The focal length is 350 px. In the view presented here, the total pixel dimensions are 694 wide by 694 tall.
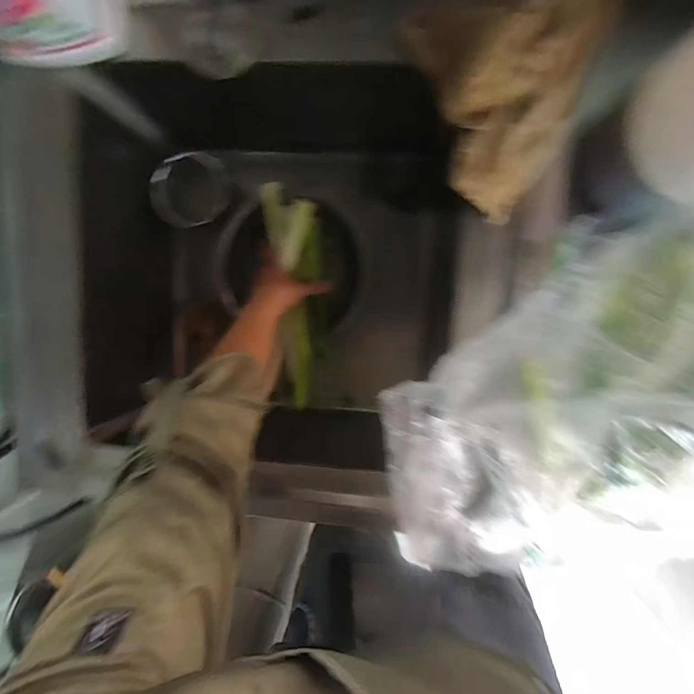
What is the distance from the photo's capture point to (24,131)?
427 millimetres

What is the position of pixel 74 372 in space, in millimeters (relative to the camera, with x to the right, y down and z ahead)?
(-396, 38, 502)

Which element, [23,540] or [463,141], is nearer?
[463,141]

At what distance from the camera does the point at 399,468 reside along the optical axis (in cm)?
35.2

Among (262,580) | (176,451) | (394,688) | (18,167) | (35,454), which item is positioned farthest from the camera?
(262,580)

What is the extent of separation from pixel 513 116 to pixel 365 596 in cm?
62.7

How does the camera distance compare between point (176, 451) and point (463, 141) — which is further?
point (463, 141)

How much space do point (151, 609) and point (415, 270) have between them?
1.960ft

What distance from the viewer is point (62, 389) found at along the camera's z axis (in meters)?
0.480

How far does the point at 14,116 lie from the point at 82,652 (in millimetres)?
559

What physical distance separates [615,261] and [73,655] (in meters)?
0.572

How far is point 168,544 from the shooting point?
0.731 feet

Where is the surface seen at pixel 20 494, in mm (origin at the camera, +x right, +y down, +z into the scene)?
(-496, 224, 525)

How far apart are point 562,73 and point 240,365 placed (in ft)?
1.462

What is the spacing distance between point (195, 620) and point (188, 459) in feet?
0.396

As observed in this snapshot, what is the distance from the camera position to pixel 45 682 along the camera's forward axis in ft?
0.534

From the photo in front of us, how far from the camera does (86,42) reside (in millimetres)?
364

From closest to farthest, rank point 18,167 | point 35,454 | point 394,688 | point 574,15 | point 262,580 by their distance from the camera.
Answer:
point 394,688 → point 574,15 → point 18,167 → point 35,454 → point 262,580

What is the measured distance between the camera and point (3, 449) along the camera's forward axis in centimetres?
49.7

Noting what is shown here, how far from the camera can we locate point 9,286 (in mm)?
456

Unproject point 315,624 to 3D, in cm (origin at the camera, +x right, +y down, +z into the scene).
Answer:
(-4.2, 36.7, 45.7)

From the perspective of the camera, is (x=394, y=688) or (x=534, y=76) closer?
(x=394, y=688)

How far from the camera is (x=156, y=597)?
20.0 centimetres
